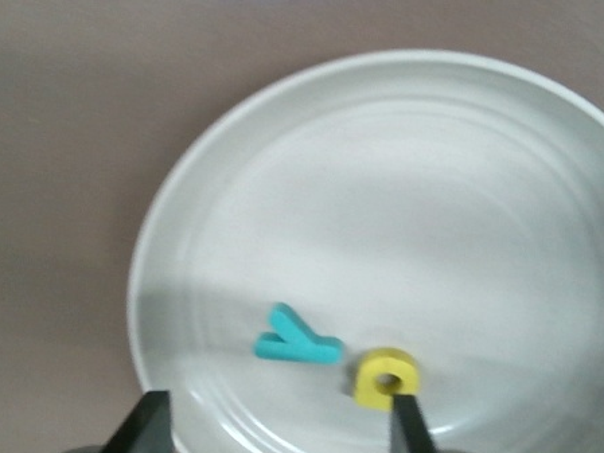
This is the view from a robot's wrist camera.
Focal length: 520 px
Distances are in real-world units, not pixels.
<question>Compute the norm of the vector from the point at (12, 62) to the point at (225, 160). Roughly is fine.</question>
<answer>The distance is about 9 centimetres.</answer>
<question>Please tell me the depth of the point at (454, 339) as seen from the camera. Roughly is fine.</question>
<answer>Roughly 20 centimetres from the viewpoint.</answer>
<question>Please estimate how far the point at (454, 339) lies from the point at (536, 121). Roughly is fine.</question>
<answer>About 9 centimetres.</answer>
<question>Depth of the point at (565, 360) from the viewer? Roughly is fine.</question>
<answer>It's roughly 20 centimetres from the lens.</answer>
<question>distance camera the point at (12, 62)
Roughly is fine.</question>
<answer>Estimated at 19 centimetres.</answer>
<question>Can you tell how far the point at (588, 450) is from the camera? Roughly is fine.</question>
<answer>I'd estimate 20 centimetres.</answer>
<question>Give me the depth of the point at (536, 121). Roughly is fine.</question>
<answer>It's 17 centimetres away.</answer>
